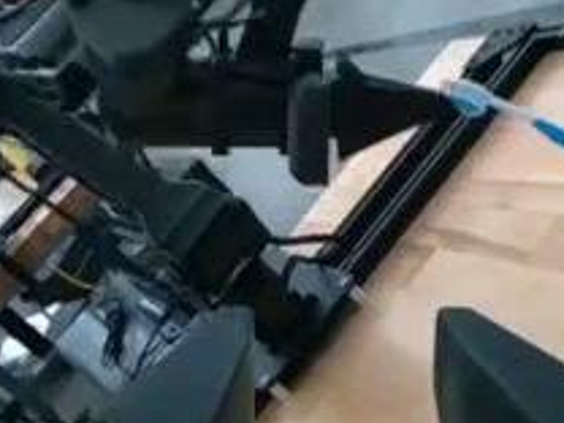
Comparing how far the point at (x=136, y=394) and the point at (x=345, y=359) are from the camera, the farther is the point at (x=345, y=359).
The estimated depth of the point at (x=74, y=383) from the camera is 119.2 in.
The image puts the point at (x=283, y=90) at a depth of 20.7 in.
